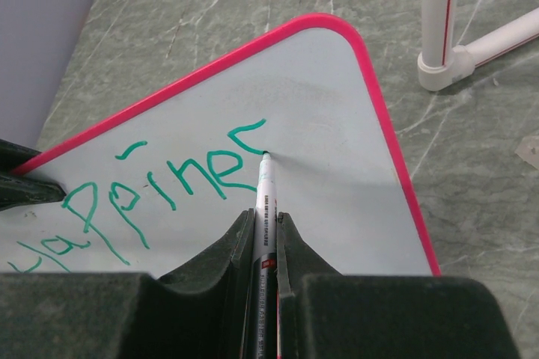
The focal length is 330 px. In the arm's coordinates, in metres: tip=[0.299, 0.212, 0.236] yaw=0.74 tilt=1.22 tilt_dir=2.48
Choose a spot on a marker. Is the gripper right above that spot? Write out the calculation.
Marker: at (263, 289)
Where the gripper would land: (266, 218)
Gap right in the image ≈ 0.018 m
Gap up in the image ≈ -0.030 m
Image right, in the arm's axes = (cos(yaw), sin(yaw)) = (cos(0.74), sin(0.74)) = (0.738, 0.674)
Image up, in the arm's axes = (-sin(yaw), cos(yaw)) = (-0.674, 0.738)
Move = gap right · image right + gap up · image up = 0.018 · (0.738, 0.674) + (-0.030) · (-0.674, 0.738) = (0.034, -0.010) m
New position = tip + move = (0.299, 0.212) + (0.034, -0.010) = (0.333, 0.202) m
Distance to move = √(0.034² + (-0.010)²) = 0.035 m
Lined up (within 0.02 m)? 0.035 ≥ 0.02, so no
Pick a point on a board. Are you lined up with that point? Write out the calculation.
Board: at (155, 172)
Where the gripper would land: (266, 218)
Gap right in the image ≈ -0.082 m
Gap up in the image ≈ 0.037 m
Image right, in the arm's axes = (cos(yaw), sin(yaw)) = (cos(0.74), sin(0.74)) = (0.738, 0.674)
Image up, in the arm's axes = (-sin(yaw), cos(yaw)) = (-0.674, 0.738)
Move = gap right · image right + gap up · image up = -0.082 · (0.738, 0.674) + 0.037 · (-0.674, 0.738) = (-0.085, -0.028) m
New position = tip + move = (0.299, 0.212) + (-0.085, -0.028) = (0.214, 0.184) m
Distance to move = √((-0.085)² + (-0.028)²) = 0.089 m
Lined up (within 0.02 m)? 0.089 ≥ 0.02, so no
